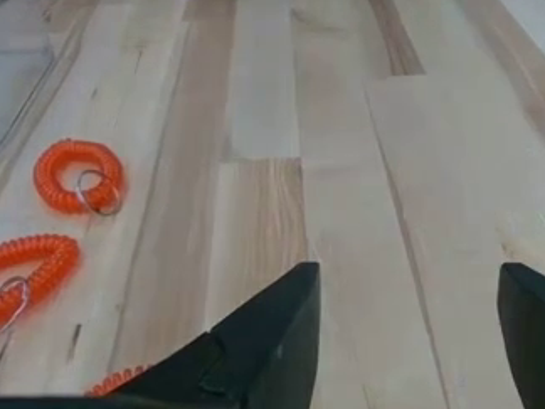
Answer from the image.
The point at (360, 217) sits 26.0 cm from the camera.
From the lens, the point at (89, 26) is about 46.2 cm away.
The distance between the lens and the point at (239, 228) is 26.6 cm.
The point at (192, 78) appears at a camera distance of 38.1 cm.
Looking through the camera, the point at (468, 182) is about 27.0 cm away.
